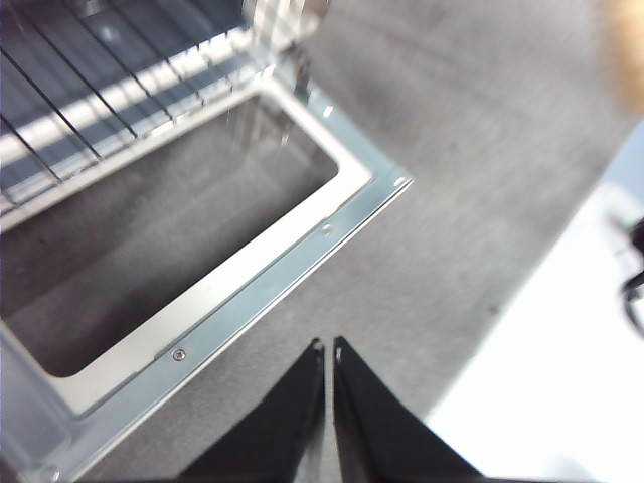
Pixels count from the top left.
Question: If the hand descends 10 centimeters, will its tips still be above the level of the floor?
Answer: yes

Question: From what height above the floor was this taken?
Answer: 30.3 centimeters

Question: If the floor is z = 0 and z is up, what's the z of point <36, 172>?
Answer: 3.1 centimeters

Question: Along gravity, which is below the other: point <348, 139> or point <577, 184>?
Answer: point <577, 184>

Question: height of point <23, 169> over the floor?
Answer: 3.7 centimeters

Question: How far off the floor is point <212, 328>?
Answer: 4.1 centimeters

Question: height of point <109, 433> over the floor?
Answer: 4.3 centimeters

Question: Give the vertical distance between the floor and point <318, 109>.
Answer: 2.3 centimeters

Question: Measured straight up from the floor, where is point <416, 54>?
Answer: 0.0 centimeters

